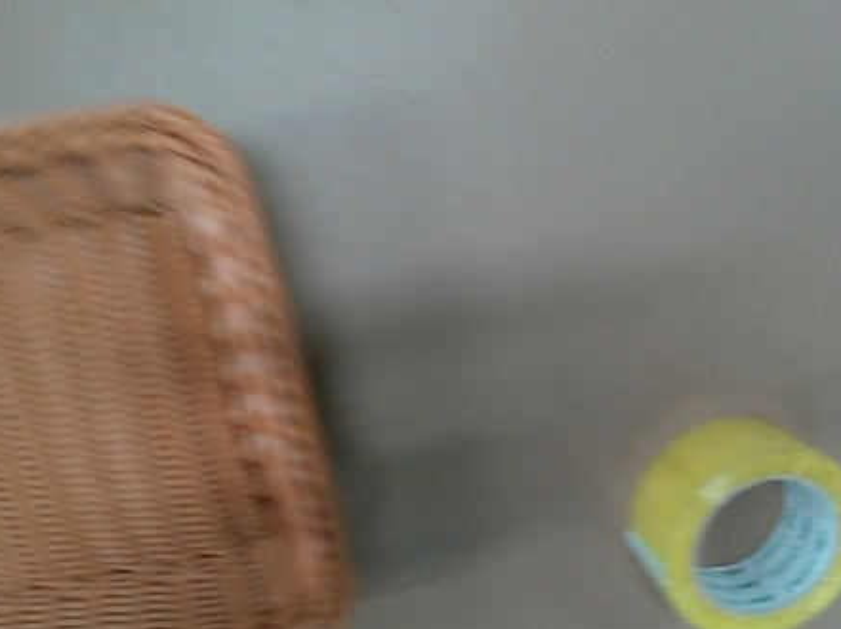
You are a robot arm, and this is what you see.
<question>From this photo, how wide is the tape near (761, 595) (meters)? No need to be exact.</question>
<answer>0.12</answer>
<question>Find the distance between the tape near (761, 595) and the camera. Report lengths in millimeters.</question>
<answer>396</answer>
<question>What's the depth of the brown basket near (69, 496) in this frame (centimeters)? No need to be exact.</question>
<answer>37</answer>
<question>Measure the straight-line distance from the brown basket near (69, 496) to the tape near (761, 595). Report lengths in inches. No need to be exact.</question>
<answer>14</answer>
